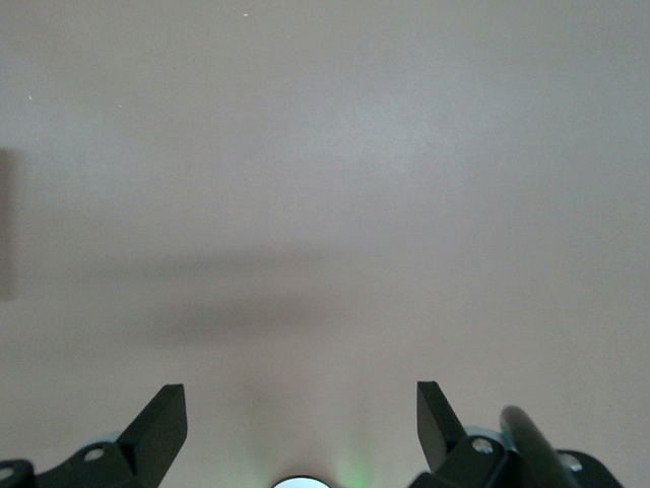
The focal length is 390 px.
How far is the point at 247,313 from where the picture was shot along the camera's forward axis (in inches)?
26.38

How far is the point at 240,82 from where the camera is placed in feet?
2.014

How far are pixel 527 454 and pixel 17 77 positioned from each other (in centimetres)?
81.1

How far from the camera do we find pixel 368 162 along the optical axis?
631mm

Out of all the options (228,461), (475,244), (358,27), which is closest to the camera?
(358,27)

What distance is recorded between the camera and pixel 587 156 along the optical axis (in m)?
0.625

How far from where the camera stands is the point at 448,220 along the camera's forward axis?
64.3cm

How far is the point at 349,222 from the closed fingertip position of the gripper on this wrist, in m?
0.494

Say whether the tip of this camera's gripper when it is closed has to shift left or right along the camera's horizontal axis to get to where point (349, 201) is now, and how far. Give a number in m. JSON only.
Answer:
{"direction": "right", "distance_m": 0.047}

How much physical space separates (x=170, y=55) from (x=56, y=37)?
17.8 cm

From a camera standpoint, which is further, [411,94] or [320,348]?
[320,348]

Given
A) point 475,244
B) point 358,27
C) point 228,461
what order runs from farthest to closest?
1. point 228,461
2. point 475,244
3. point 358,27

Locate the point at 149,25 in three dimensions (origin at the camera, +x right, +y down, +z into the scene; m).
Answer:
(-0.275, -0.340, 0.602)

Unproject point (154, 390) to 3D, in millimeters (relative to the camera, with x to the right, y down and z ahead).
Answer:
(-306, 257, 692)

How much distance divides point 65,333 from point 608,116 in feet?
3.190

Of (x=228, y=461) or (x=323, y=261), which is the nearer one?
(x=323, y=261)

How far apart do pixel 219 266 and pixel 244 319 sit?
99 millimetres

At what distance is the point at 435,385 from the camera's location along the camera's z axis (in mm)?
142

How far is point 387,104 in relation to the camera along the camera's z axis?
617 mm

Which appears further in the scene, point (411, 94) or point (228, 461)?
point (228, 461)

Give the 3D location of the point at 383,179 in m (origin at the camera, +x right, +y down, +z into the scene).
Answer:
(0.090, -0.107, 0.635)

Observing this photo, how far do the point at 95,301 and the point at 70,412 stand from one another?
0.216 m

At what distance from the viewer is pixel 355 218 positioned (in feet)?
2.113

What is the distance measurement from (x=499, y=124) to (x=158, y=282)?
614 mm

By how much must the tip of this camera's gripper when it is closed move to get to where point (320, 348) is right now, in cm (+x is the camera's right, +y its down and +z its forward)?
(-0.2, 11.7, 51.4)

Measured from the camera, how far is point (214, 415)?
69.8 cm

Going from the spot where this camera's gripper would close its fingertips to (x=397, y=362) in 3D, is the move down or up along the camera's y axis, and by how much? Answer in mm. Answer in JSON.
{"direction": "down", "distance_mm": 143}
